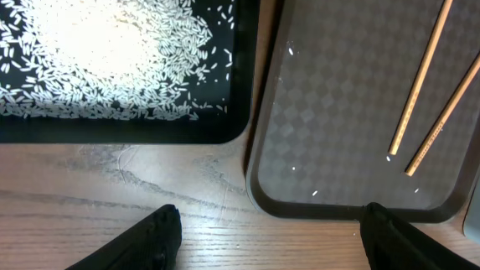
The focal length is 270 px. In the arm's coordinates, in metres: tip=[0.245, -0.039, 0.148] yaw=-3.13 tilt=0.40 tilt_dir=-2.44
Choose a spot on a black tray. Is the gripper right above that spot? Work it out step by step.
Black tray: pixel (217, 128)
Going straight down, the gripper lands at: (217, 135)
Offset right in the picture ≈ 0.003 m
Offset up in the picture ≈ 0.001 m
Picture right, in the arm's axes = (cos(yaw), sin(yaw)) = (cos(-3.13), sin(-3.13)) = (-1.000, -0.012)
Picture up, in the arm's axes = (-sin(yaw), cos(yaw)) = (0.012, -1.000)
Move = offset right * picture right + offset up * picture up = 0.003 * (-1.000, -0.012) + 0.001 * (0.012, -1.000) = (-0.003, -0.001) m
Goal = tip + move = (0.245, -0.039) + (-0.003, -0.001) = (0.242, -0.040) m
Length of the move = sqrt((-0.003)^2 + (-0.001)^2) = 0.003 m
Lined up (within 0.02 m)? 0.003 < 0.02, so yes
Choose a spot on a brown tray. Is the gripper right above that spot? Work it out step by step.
Brown tray: pixel (360, 15)
Going straight down, the gripper lands at: (217, 135)
Offset right in the picture ≈ 0.140 m
Offset up in the picture ≈ 0.100 m
Picture right, in the arm's axes = (cos(yaw), sin(yaw)) = (cos(-3.13), sin(-3.13)) = (-1.000, -0.012)
Picture up, in the arm's axes = (-sin(yaw), cos(yaw)) = (0.012, -1.000)
Move = offset right * picture right + offset up * picture up = 0.140 * (-1.000, -0.012) + 0.100 * (0.012, -1.000) = (-0.139, -0.102) m
Goal = tip + move = (0.245, -0.039) + (-0.139, -0.102) = (0.106, -0.141) m
Length of the move = sqrt((-0.139)^2 + (-0.102)^2) = 0.172 m
Lined up (within 0.02 m)? 0.172 >= 0.02, so no
